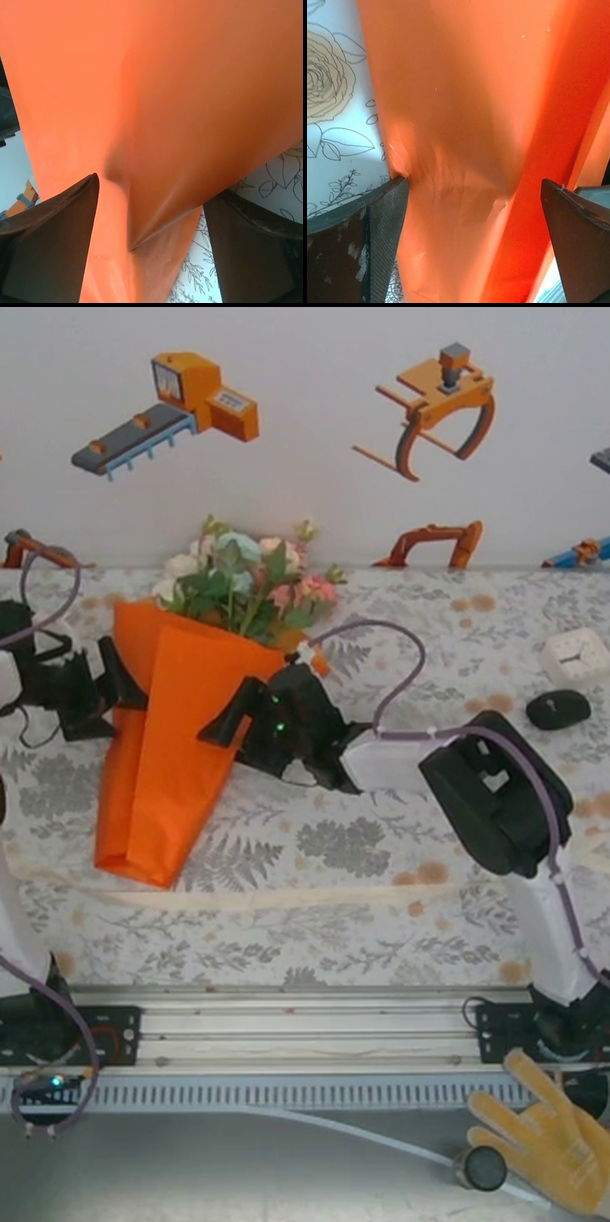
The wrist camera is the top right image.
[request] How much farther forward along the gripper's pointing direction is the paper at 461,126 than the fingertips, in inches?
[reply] roughly 0.9 inches
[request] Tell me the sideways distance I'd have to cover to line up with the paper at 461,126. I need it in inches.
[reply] 0.3 inches to the left
